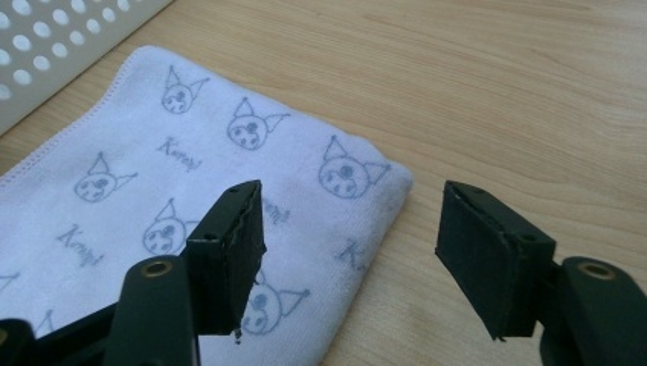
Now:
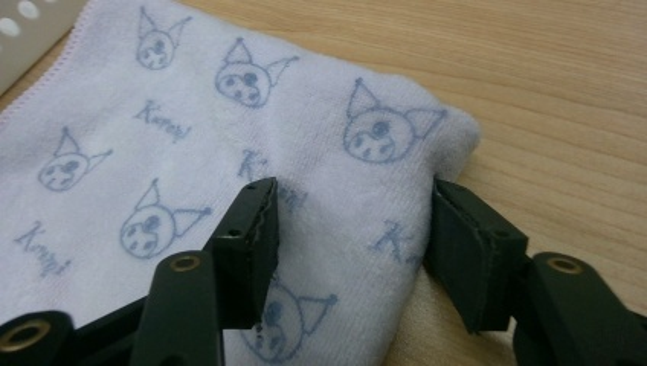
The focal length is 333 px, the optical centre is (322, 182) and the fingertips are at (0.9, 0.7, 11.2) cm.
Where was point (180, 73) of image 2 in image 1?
[196, 119]
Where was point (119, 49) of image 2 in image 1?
[149, 95]
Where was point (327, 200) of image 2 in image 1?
[307, 220]
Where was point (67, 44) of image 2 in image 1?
[109, 88]
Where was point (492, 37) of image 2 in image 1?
[428, 108]
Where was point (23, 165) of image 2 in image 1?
[61, 178]
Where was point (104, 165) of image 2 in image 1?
[130, 184]
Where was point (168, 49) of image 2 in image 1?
[188, 99]
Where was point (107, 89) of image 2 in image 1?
[137, 125]
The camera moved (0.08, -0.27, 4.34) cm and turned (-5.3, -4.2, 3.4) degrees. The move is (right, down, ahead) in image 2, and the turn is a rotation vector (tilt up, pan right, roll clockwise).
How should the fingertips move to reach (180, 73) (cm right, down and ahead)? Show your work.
Match in image 1: (196, 119)
Lens distortion: small
With the camera's turn undone = (196, 119) rotated by (5.3, 4.2, -3.4) degrees = (217, 95)
Shift in x = 217 - 180 = 37 px
Pixels from centre = 217 - 322 = -105 px
Depth = (focal length * move right - pixels from centre * move ahead) / shift = (333 * 0.08 - (-105) * 4.34) / 37 = (26.64 - (-455.7)) / 37 = 482.34 / 37 = 13.0 cm
Right of the camera = (x - centre x) * depth / focal length = (180 - 322) * 13.0 / 333 = -5.5 cm
Down from the camera = (y - centre y) * depth / focal length = (73 - 182) * 13.0 / 333 = -4.3 cm
Offset = (right, down, depth) - fingertips = (-5.5, -4.3, 13.0) - (0.9, 0.7, 11.2) = (-6.4, -5.0, 1.8) cm
Between the fingers? no
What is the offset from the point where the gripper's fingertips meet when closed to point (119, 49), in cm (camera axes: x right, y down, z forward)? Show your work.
Match in image 1: (149, 95)
Lens distortion: small
With the camera's turn undone = (149, 95) rotated by (5.3, 4.2, -3.4) degrees = (169, 75)
Shift in x = 169 - 119 = 50 px
Pixels from centre = 169 - 322 = -153 px
Depth = (focal length * move right - pixels from centre * move ahead) / shift = (333 * 0.08 - (-153) * 4.34) / 50 = (26.64 - (-664.02)) / 50 = 690.66 / 50 = 13.8 cm
Right of the camera = (x - centre x) * depth / focal length = (119 - 322) * 13.8 / 333 = -8.4 cm
Down from the camera = (y - centre y) * depth / focal length = (49 - 182) * 13.8 / 333 = -5.5 cm
Offset = (right, down, depth) - fingertips = (-8.4, -5.5, 13.8) - (0.9, 0.7, 11.2) = (-9.3, -6.2, 2.6) cm
Between the fingers? no
